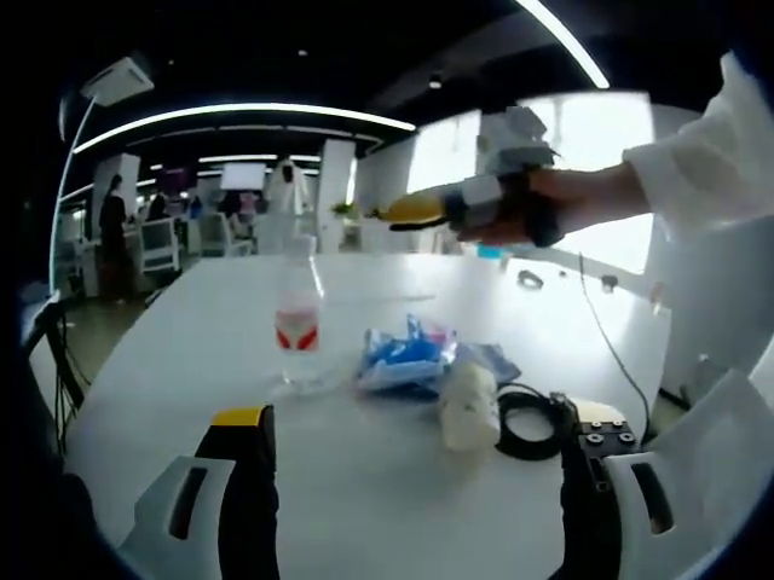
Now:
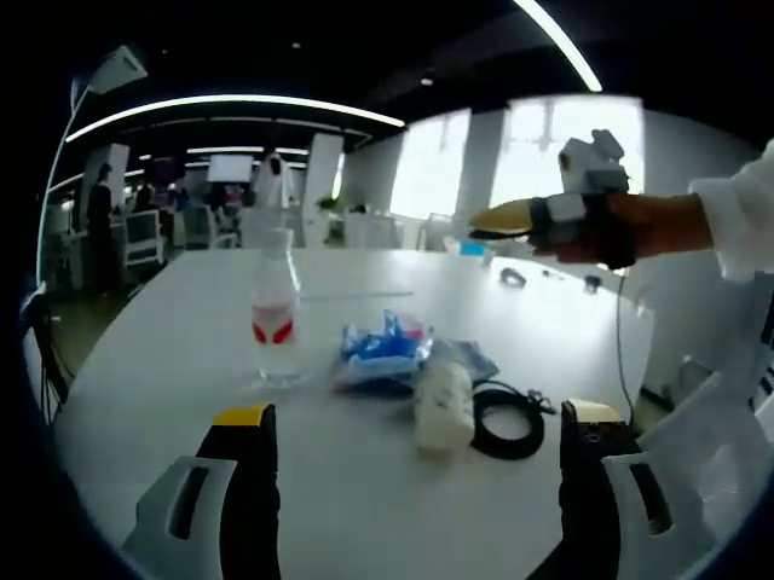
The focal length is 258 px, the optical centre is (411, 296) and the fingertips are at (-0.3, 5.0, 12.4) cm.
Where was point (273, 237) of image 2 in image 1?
[298, 244]
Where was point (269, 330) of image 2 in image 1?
[293, 336]
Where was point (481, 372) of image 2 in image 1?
[504, 375]
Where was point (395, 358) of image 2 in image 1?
[421, 362]
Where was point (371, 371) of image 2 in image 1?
[398, 376]
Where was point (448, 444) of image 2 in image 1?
[475, 446]
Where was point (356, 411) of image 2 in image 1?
[381, 415]
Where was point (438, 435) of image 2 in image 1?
[465, 438]
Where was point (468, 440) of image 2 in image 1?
[494, 442]
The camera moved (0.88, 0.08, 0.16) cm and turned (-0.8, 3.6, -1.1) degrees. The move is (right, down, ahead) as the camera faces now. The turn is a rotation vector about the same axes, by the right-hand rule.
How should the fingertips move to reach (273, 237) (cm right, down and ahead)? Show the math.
Same point in image 1: (298, 244)
Lens distortion: too large to triangulate
Depth ~ 21.3 cm
Right of the camera ~ -12.9 cm
Down from the camera ~ -5.6 cm
Offset = (right, down, depth) - fingertips = (-12.9, -5.6, 21.3) - (-0.3, 5.0, 12.4) = (-12.6, -10.6, 8.9) cm
Is that point where the fingertips would close? no
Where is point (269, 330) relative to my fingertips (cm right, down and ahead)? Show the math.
Same point in image 1: (293, 336)
Lens distortion: too large to triangulate
Depth ~ 22.8 cm
Right of the camera ~ -14.2 cm
Down from the camera ~ 3.4 cm
Offset = (right, down, depth) - fingertips = (-14.2, 3.4, 22.8) - (-0.3, 5.0, 12.4) = (-13.9, -1.6, 10.4) cm
Is that point where the fingertips would close? no
